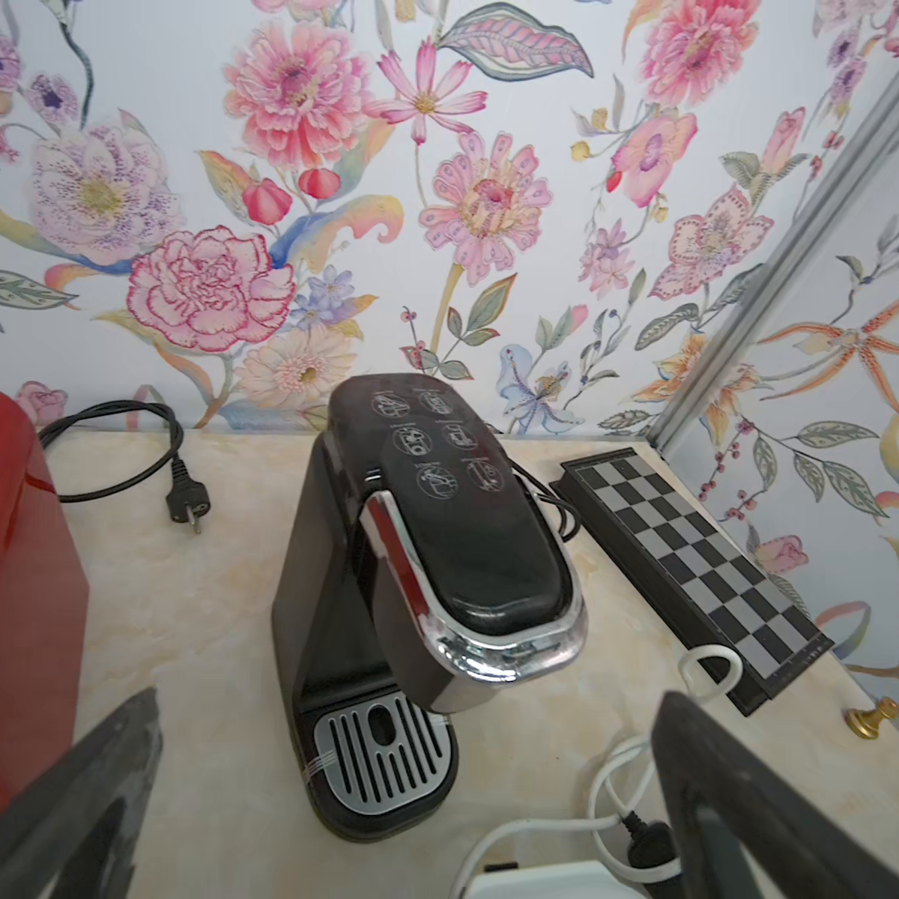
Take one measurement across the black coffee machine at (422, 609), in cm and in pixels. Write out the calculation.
Real size ≈ 27.8 cm
Edges: (364, 376), (457, 750)
Size in pixels = √((457 − 364)² + (750 − 376)²) = 385 px
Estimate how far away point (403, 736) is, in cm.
37.6
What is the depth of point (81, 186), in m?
0.424
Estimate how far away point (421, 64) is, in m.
0.447
